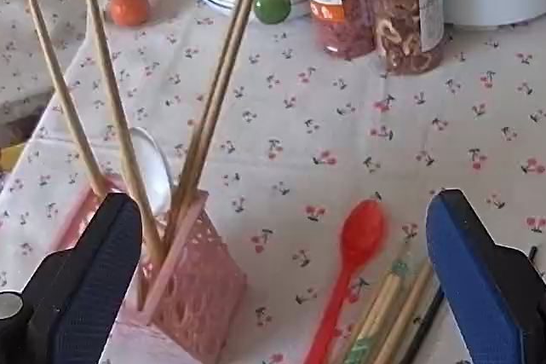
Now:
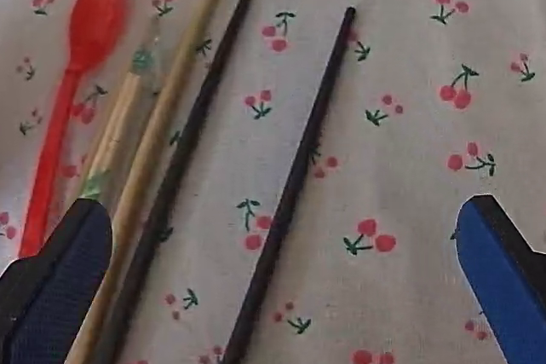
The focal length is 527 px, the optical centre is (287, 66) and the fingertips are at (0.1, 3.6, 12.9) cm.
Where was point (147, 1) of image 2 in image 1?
[399, 226]
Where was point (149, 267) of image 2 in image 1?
out of view
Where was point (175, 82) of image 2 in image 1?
[421, 283]
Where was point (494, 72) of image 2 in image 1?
out of view
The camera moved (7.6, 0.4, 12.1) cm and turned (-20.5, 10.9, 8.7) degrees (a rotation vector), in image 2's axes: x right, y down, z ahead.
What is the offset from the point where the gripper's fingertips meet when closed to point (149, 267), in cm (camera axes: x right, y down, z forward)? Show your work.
Match in image 1: out of view, so can't triangulate
Depth by eye ≈ 17.9 cm
Right of the camera ≈ -5.1 cm
Down from the camera ≈ 7.4 cm
From the fingertips = (right, down, depth) - fingertips = (-5.1, 7.4, 17.9) - (0.1, 3.6, 12.9) = (-5.2, 3.8, 5.0) cm
If I closed now, would that point be between the fingertips? no
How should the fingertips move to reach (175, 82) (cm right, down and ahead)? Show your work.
Match in image 1: (421, 283)
Lens distortion: too large to triangulate
Depth by eye ≈ 20.5 cm
Right of the camera = (x - centre x) · depth / focal length = (175 - 287) · 20.5 / 527 = -4.4 cm
Down from the camera = (y - centre y) · depth / focal length = (82 - 66) · 20.5 / 527 = 0.6 cm
From the fingertips = (right, down, depth) - fingertips = (-4.4, 0.6, 20.5) - (0.1, 3.6, 12.9) = (-4.5, -3.0, 7.6) cm
If I closed now, would that point be between the fingertips? no
